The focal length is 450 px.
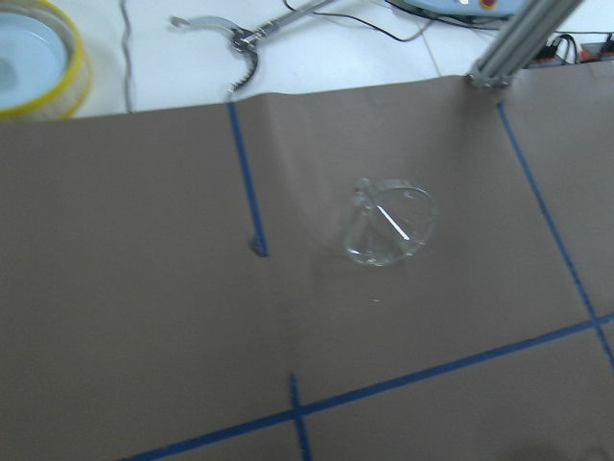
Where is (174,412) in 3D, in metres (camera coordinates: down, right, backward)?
(0.180, -0.133, -0.445)

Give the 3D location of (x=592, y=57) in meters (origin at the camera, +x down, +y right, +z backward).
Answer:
(-0.314, 0.512, -0.794)

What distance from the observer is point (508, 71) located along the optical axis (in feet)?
2.103

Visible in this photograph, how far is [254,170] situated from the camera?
55.9cm

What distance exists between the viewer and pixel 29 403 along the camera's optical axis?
1.394 ft

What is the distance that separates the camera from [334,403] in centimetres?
47.4

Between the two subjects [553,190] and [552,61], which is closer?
[553,190]

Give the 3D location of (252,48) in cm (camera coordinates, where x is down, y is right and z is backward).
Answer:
(-30.9, -9.1, -74.9)

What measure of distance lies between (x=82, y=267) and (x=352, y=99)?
40.5 cm

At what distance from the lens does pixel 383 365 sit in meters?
0.498

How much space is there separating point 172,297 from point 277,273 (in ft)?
0.392

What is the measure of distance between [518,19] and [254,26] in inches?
16.91

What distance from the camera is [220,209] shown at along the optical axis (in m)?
0.532

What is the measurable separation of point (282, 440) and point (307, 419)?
32mm

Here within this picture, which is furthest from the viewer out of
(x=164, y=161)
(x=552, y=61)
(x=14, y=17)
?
(x=552, y=61)

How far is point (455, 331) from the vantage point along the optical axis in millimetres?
528

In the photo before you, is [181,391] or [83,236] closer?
[181,391]

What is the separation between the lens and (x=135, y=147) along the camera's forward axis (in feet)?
1.773

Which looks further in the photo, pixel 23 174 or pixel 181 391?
pixel 23 174

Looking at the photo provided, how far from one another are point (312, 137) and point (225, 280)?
8.80 inches

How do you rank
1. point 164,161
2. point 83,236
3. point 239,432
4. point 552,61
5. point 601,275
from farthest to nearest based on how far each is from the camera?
1. point 552,61
2. point 601,275
3. point 164,161
4. point 83,236
5. point 239,432

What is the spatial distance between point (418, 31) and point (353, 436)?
72.7 centimetres

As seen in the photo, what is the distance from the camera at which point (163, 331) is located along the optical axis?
0.471m
